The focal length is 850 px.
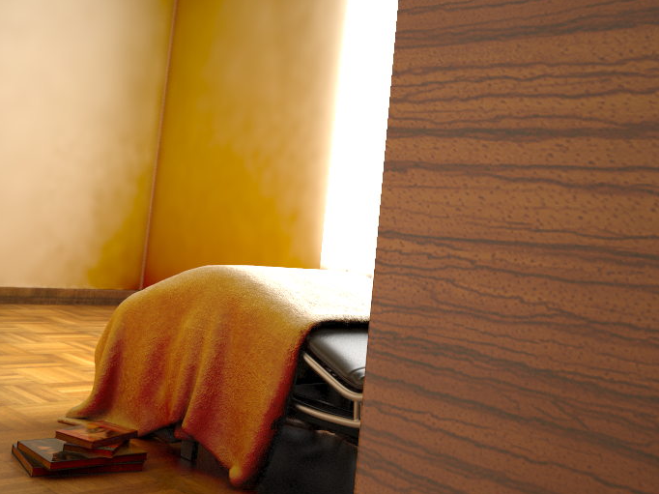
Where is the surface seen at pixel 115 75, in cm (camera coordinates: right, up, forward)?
(-141, 111, 545)

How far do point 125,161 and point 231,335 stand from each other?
3591mm

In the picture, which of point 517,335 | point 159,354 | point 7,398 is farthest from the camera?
point 7,398

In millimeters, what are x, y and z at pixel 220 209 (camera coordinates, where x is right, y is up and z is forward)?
(-672, 231, 5276)

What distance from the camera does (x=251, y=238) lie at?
5073mm

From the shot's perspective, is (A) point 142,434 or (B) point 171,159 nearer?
(A) point 142,434

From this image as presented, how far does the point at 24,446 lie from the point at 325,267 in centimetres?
256

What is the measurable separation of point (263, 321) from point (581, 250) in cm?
199

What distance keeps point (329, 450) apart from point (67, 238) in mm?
3226

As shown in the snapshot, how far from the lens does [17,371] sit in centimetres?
318

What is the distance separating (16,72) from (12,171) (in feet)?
1.95

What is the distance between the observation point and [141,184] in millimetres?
5690

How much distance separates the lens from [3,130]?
4922 mm

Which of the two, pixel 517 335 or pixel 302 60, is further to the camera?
pixel 302 60

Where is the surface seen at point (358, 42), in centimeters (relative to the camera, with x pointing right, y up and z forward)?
(16, 108, 445)

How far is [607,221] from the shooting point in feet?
0.67

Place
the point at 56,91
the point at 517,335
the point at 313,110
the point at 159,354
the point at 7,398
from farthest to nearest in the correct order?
the point at 56,91, the point at 313,110, the point at 7,398, the point at 159,354, the point at 517,335

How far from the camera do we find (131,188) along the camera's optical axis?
5.64 m

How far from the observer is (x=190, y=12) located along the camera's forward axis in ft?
18.4

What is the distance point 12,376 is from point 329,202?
199 centimetres

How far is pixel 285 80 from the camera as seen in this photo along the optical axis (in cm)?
495

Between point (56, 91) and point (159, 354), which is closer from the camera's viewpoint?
point (159, 354)

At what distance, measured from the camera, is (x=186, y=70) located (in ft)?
18.4
